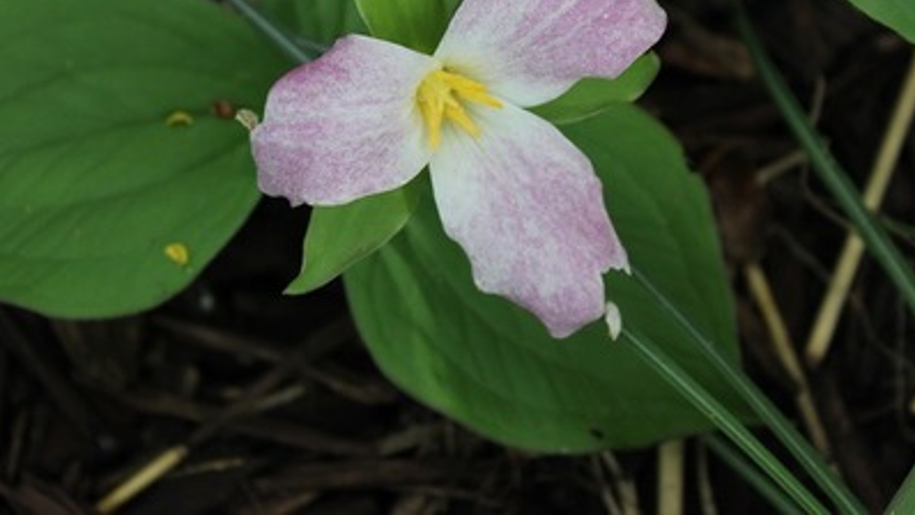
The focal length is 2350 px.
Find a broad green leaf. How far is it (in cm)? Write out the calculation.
Pixel: (516, 350)
Edge pixels: (391, 378), (718, 254)
Size in pixels = sqrt((718 - 391)^2 + (378 - 254)^2) = 350 px
Real size: about 8.0 cm
Distance from the camera = focal length * real size / size in pixels = 2350 * 8.0 / 350 = 53.7 cm
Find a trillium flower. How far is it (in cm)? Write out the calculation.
Pixel: (477, 125)
Edge pixels: (270, 194), (660, 33)
Size in pixels = sqrt((660 - 270)^2 + (194 - 33)^2) = 422 px
Real size: about 8.2 cm
Distance from the camera = focal length * real size / size in pixels = 2350 * 8.2 / 422 = 45.7 cm
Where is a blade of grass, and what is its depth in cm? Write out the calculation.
Pixel: (752, 401)
Edge pixels: (633, 277), (863, 511)
Size in pixels = sqrt((863 - 633)^2 + (511 - 277)^2) = 328 px
Real size: about 6.8 cm
Distance from the camera = focal length * real size / size in pixels = 2350 * 6.8 / 328 = 48.7 cm
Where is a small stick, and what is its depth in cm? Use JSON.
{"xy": [872, 203], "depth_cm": 60.2}
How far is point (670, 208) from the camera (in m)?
0.540
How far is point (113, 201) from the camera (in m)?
0.540
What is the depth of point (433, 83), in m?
0.469
